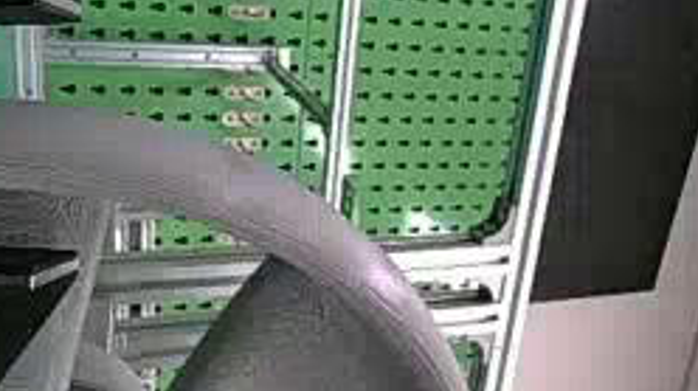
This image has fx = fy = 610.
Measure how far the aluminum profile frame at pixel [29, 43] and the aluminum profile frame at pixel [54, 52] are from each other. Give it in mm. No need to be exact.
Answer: ~40 mm
